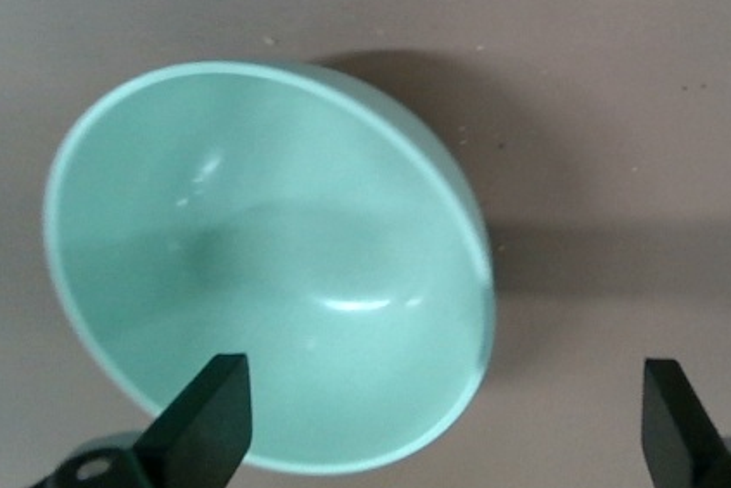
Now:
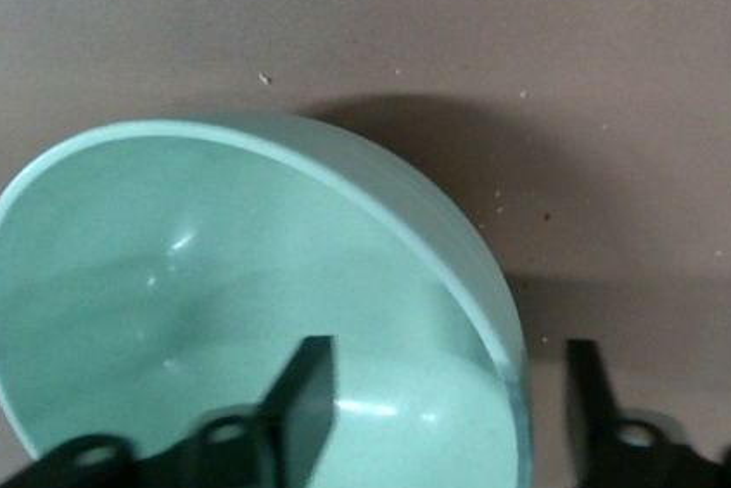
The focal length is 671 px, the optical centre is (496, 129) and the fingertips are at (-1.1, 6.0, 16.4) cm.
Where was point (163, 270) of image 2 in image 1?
[194, 193]
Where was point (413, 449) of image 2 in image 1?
[398, 340]
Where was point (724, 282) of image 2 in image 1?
[638, 193]
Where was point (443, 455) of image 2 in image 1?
[421, 343]
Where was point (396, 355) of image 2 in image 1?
[384, 264]
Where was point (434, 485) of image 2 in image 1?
[417, 360]
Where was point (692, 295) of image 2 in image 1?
[614, 205]
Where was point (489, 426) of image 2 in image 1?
[459, 313]
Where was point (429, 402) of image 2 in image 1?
[412, 297]
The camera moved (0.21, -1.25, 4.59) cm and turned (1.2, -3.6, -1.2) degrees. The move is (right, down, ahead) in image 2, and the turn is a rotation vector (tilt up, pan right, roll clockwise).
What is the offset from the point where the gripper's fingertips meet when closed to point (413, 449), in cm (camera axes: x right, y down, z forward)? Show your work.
Match in image 1: (398, 340)
Lens distortion: small
Corrected for the turn = (398, 340) rotated by (-1.2, 3.6, 1.2) degrees = (436, 352)
Parallax in y = 352 − 449 = -97 px
Pixels from centre = 352 − 129 = 223 px
Depth = (focal length × move down − pixels from centre × move ahead) / parallax = (671 × (-1.25) − 223 × 4.59) / (-97) = (-838.75 − 1023.57) / (-97) = -1862.32 / (-97) = 19.2 cm
Right of the camera = (x − centre x) × depth / focal length = (413 − 496) × 19.2 / 671 = -2.4 cm
Down from the camera = (y − centre y) × depth / focal length = (449 − 129) × 19.2 / 671 = 9.2 cm
From the fingertips = (right, down, depth) − fingertips = (-2.4, 9.2, 19.2) − (-1.1, 6.0, 16.4) = (-1.3, 3.2, 2.8) cm
Would closing now pinch that exact spot? no
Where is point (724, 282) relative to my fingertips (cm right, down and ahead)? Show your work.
Match in image 1: (638, 193)
Lens distortion: small
Corrected for the turn = (638, 193) rotated by (-1.2, 3.6, 1.2) degrees = (682, 212)
Parallax in y = 212 − 282 = -70 px
Pixels from centre = 212 − 129 = 83 px
Depth = (focal length × move down − pixels from centre × move ahead) / parallax = (671 × (-1.25) − 83 × 4.59) / (-70) = (-838.75 − 380.97) / (-70) = -1219.72 / (-70) = 17.4 cm
Right of the camera = (x − centre x) × depth / focal length = (724 − 496) × 17.4 / 671 = 5.9 cm
Down from the camera = (y − centre y) × depth / focal length = (282 − 129) × 17.4 / 671 = 4.0 cm
From the fingertips = (right, down, depth) − fingertips = (5.9, 4.0, 17.4) − (-1.1, 6.0, 16.4) = (7.0, -2.0, 1.0) cm
Would closing now pinch that exact spot? no
